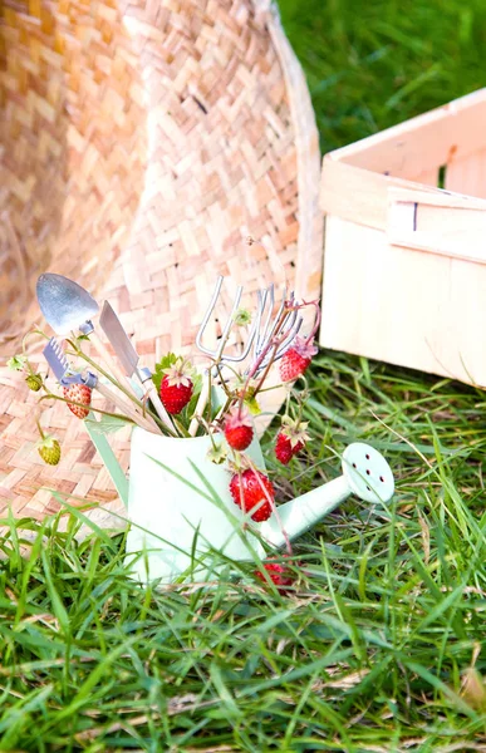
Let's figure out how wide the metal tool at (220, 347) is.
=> 1.7cm.
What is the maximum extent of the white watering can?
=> 8.8cm.
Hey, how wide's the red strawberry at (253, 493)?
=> 1.3cm.
